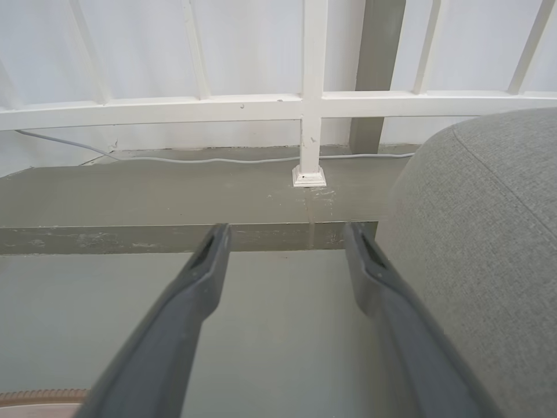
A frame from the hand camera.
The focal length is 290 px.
1. Not the pixel distance, the real one: how far is the spot at (x=467, y=188) from the floor at (x=21, y=301)? In centimeters, please. No need to be exact. Format: JSON
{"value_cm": 70}
2. The floor at (x=21, y=301) is how far from the camera? In centimeters, please. No need to be exact. Format: JSON
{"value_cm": 50}
3. camera to the spot at (x=18, y=190) longer than camera to the spot at (x=97, y=150)? Format: JSON
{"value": false}
4. Depth to the spot at (x=480, y=135), please. In centimeters, please. No need to be exact. Format: JSON
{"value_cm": 24}
5. distance from camera to the spot at (x=335, y=26)? In centimeters, please. No need to be exact. Format: JSON
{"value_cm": 68}
